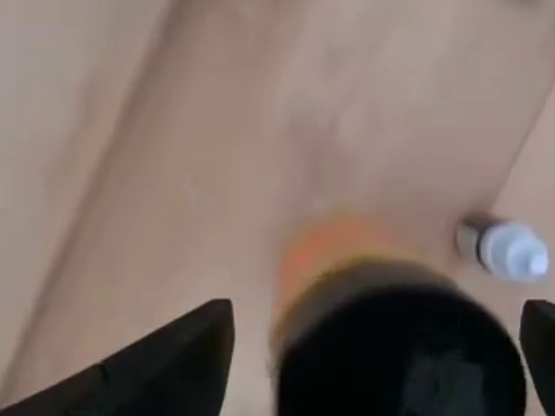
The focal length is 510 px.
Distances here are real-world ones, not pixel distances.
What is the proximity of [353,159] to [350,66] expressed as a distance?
3.4 centimetres

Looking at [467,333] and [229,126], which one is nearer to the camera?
[467,333]

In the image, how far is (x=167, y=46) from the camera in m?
0.19

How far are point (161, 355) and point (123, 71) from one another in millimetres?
135

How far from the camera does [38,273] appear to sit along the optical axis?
0.646ft

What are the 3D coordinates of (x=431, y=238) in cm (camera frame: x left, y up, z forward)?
(-6.1, -1.2, 19.6)

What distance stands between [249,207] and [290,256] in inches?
0.95

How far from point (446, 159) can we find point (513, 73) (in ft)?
0.14

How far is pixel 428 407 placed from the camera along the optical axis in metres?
0.09

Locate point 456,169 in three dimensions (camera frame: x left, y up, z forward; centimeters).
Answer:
(-7.0, 1.5, 19.4)

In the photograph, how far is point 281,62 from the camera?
0.622ft

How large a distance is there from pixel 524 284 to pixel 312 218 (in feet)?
0.30

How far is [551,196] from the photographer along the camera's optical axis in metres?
0.20

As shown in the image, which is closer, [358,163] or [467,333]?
[467,333]

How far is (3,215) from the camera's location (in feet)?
0.64

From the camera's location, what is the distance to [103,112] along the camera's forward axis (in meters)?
0.19

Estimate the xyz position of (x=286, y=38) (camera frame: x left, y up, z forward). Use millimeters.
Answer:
(-4, 61, 189)

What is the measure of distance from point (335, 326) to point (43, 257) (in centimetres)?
14.4

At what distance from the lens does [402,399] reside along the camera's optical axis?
0.280ft

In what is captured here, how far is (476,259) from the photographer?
0.18 meters
